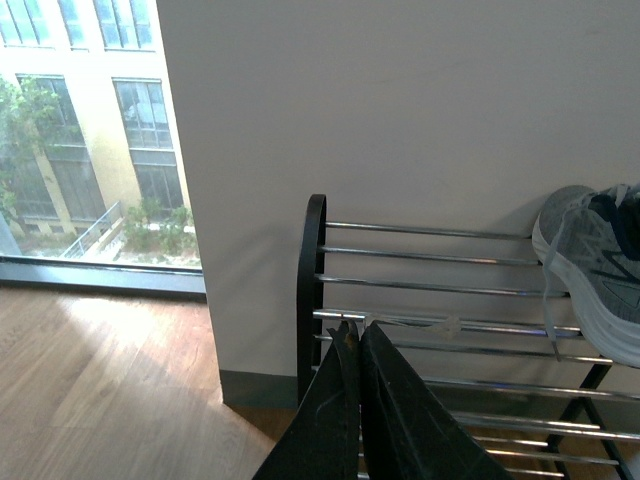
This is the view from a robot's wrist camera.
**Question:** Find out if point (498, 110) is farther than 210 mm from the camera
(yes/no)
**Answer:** Yes.

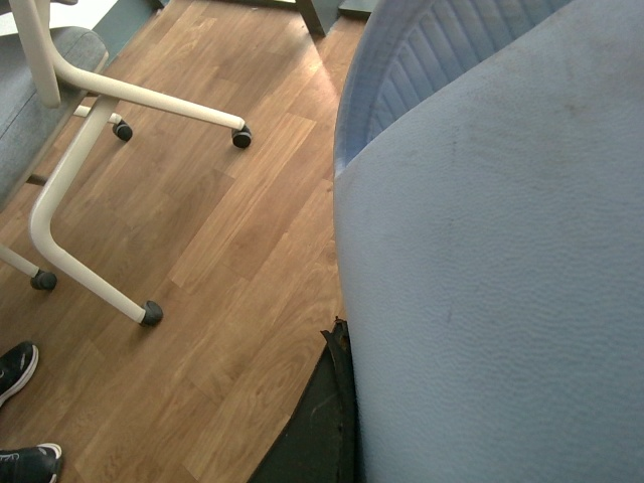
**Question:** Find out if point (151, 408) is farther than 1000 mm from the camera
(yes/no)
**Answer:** No.

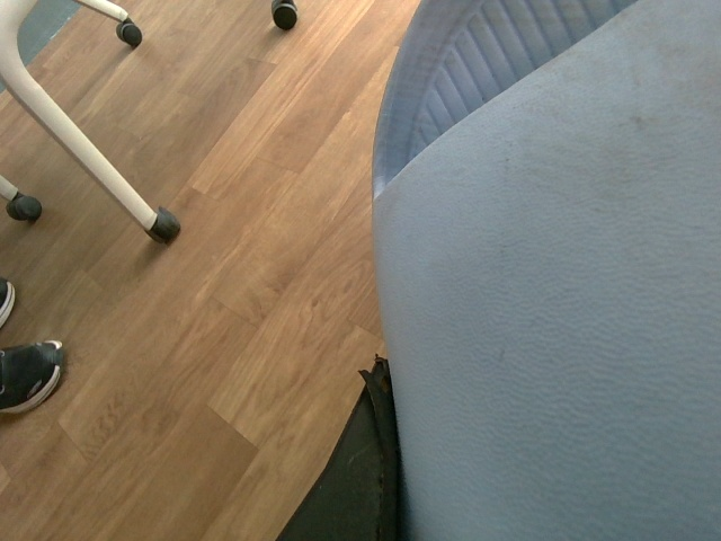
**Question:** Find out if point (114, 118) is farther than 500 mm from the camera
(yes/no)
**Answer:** Yes.

